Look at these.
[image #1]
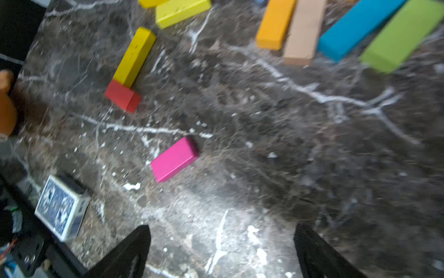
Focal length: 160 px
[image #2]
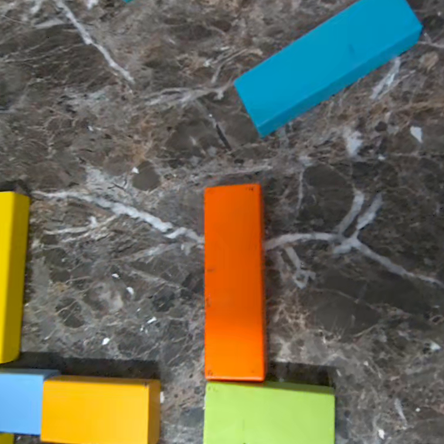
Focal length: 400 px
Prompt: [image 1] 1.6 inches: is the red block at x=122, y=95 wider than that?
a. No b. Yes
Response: a

